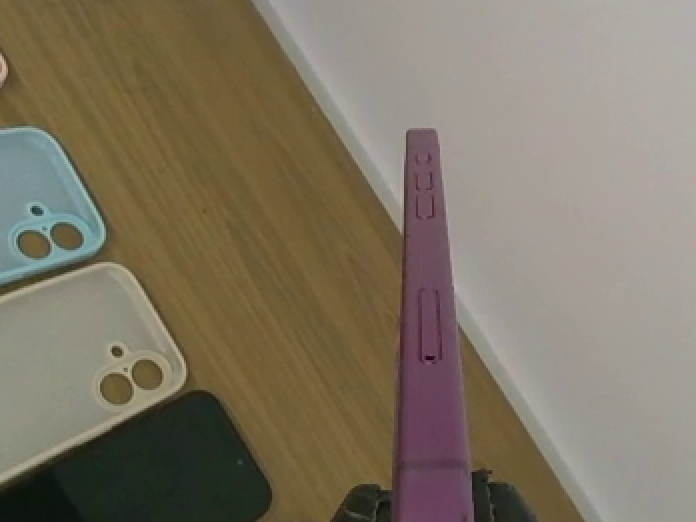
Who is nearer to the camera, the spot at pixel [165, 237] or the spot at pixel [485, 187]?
The spot at pixel [165, 237].
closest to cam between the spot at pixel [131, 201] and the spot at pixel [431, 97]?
The spot at pixel [131, 201].
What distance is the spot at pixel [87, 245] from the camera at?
About 41.1 centimeters.
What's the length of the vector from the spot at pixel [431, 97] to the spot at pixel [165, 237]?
About 21.4 centimeters.
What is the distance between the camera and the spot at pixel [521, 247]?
About 53.7 centimeters.
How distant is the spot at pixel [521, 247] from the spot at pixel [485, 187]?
About 4.9 centimeters.
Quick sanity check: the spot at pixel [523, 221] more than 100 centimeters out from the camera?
No.
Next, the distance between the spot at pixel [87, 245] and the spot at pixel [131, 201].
About 4.3 centimeters.
